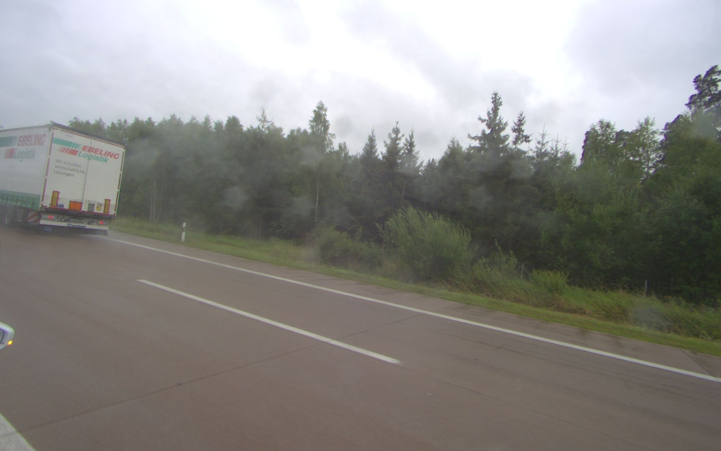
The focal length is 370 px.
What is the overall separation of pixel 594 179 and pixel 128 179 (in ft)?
74.8

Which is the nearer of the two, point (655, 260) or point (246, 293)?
point (246, 293)

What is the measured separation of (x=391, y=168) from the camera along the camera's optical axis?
28556mm

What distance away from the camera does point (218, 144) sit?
47073 mm

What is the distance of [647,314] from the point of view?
14629 mm

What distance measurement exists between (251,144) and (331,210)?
1030 cm

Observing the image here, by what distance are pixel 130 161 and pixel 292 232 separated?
25477 millimetres

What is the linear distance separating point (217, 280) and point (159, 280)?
1.39 meters

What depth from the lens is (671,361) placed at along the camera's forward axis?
6.88m

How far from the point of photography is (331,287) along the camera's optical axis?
10.4 meters

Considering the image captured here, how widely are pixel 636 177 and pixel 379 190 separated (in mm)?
18820

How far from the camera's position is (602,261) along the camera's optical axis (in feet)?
70.7

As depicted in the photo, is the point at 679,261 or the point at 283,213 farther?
the point at 283,213

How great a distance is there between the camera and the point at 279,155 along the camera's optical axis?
1610 inches

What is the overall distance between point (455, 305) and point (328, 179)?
83.8 feet

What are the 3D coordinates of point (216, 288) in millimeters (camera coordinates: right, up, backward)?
(-3240, -1122, -8217)

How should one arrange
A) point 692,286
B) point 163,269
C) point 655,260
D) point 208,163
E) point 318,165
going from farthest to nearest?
1. point 208,163
2. point 318,165
3. point 655,260
4. point 692,286
5. point 163,269

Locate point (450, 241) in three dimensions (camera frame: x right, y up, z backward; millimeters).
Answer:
(4387, -299, -18424)

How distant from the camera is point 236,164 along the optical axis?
39801 mm

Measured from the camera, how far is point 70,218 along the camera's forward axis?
12354 millimetres

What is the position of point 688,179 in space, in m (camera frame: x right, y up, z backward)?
(19.98, 3.27, -22.68)

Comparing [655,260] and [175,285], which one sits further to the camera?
[655,260]

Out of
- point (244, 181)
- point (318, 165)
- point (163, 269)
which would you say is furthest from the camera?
point (244, 181)
